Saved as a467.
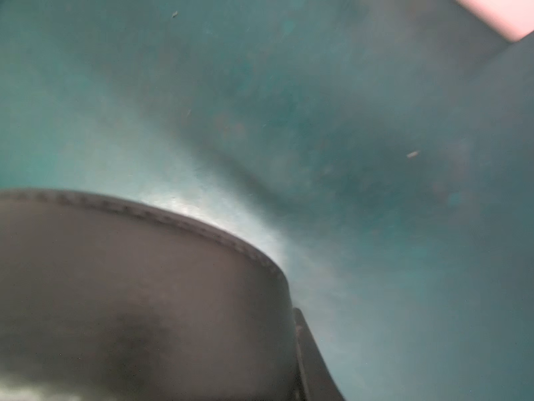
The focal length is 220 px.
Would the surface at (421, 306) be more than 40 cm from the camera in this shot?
No

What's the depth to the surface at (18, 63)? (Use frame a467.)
About 26.8 cm

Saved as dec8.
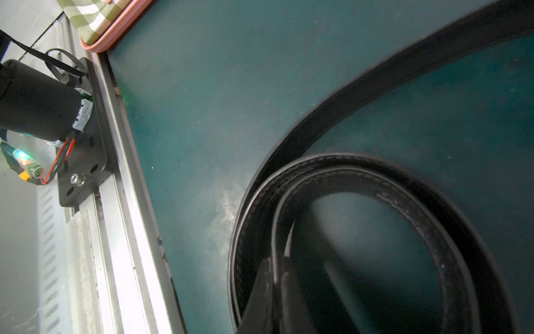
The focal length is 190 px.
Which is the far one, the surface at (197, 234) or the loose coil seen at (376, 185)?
The surface at (197, 234)

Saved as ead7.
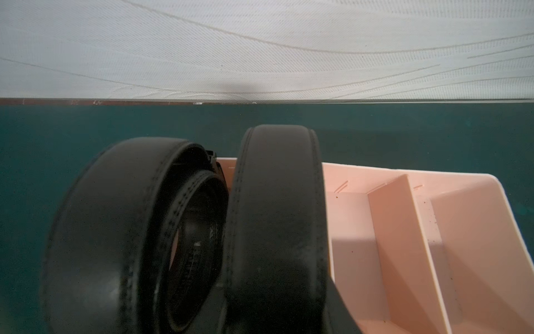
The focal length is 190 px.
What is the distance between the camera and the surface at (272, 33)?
About 20.4 cm

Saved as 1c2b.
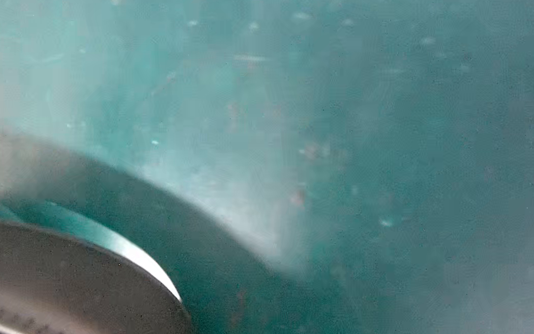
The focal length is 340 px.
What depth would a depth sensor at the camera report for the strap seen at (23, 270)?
About 7.0 cm

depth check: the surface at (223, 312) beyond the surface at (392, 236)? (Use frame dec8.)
Yes

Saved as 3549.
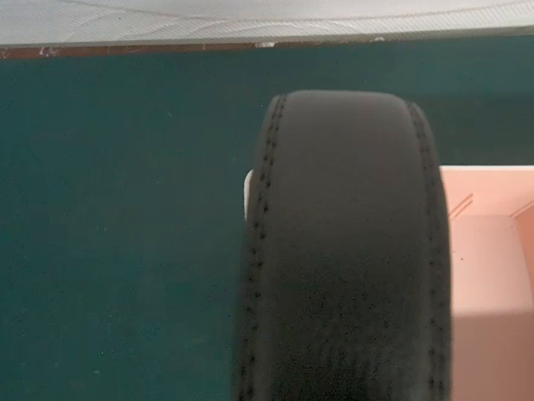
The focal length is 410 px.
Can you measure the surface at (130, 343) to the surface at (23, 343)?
About 5.7 cm

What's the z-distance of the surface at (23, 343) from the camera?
About 23.1 cm

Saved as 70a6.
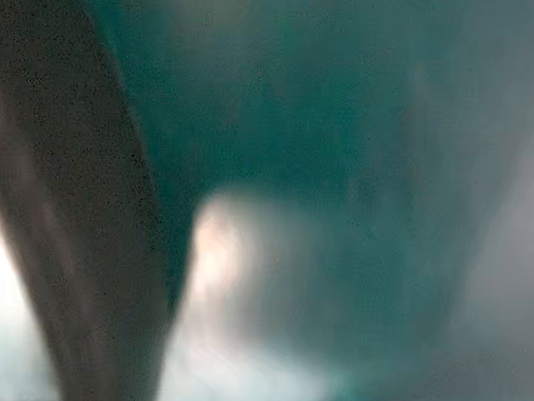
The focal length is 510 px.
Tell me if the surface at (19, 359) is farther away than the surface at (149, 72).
Yes

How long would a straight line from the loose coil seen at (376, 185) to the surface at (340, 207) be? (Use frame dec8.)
About 2.4 cm

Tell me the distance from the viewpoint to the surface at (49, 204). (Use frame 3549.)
About 25.6 cm

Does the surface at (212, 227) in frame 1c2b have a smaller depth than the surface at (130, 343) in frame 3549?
Yes

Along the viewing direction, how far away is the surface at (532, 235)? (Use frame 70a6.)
About 8.1 cm

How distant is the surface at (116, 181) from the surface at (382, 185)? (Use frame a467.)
About 29.8 cm

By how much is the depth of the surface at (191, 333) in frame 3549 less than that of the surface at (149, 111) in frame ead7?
3.7 cm

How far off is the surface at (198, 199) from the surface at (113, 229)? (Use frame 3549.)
About 5.0 cm

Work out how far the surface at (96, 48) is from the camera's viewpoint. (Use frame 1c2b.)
About 9.6 cm

